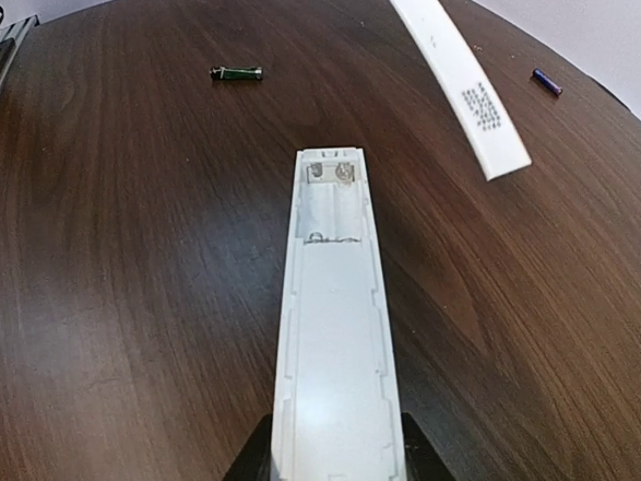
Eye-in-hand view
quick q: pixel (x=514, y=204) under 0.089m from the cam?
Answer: No.
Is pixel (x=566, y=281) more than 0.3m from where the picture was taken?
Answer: No.
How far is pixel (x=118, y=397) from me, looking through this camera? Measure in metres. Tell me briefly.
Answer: Estimated at 0.135m.
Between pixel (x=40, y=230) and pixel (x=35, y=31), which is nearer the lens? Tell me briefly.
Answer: Pixel (x=40, y=230) is closer.
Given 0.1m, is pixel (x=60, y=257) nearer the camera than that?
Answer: No.
